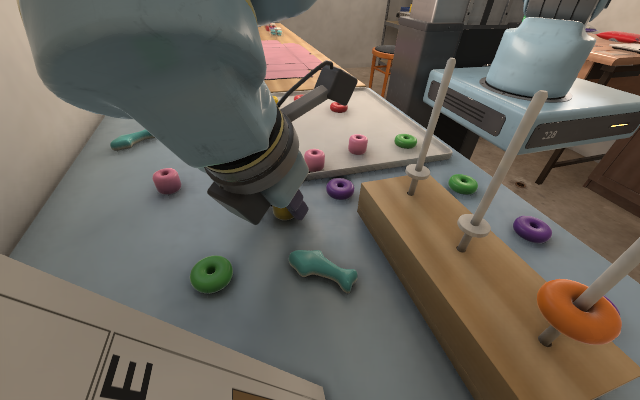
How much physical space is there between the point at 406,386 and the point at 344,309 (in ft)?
0.21

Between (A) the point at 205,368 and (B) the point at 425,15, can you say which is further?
(B) the point at 425,15

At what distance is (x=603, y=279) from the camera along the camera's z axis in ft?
0.43

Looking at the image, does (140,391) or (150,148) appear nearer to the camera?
(140,391)

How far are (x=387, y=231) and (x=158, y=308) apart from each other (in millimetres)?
198

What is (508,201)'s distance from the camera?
1.114ft

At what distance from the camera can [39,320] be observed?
0.07 m

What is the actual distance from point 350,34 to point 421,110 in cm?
349.8

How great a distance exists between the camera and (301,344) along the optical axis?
7.90 inches

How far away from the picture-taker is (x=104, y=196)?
321 mm

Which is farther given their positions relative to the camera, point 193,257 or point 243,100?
point 193,257

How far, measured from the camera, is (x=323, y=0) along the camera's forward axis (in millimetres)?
3339

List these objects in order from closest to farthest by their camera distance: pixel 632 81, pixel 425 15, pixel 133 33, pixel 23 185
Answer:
pixel 133 33 → pixel 23 185 → pixel 425 15 → pixel 632 81

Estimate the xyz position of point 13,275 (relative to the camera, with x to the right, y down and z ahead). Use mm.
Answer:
(-73, 18, 67)

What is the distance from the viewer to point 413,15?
668 millimetres

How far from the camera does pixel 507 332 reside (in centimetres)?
17.1

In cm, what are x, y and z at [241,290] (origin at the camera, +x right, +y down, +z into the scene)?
(-6.5, 7.5, 23.3)

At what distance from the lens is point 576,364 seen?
15.8 cm

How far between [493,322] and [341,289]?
109mm

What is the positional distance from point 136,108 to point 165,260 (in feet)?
0.56

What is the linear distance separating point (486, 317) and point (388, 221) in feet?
0.33

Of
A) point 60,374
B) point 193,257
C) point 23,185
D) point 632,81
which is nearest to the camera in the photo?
point 60,374

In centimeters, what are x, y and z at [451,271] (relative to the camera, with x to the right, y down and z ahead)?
(9.7, 5.2, 20.6)
